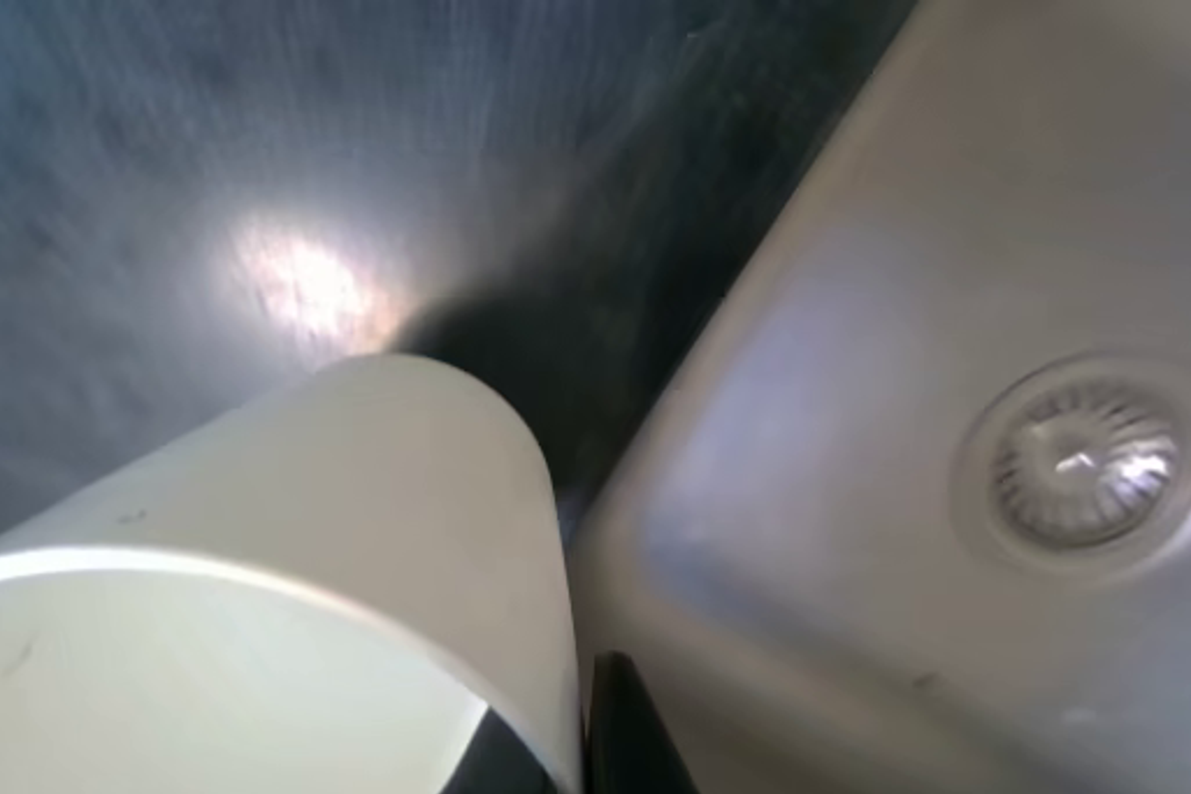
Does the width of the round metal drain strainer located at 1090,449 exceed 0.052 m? no
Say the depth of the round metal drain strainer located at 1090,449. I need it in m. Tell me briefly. Roughly 0.149 m.
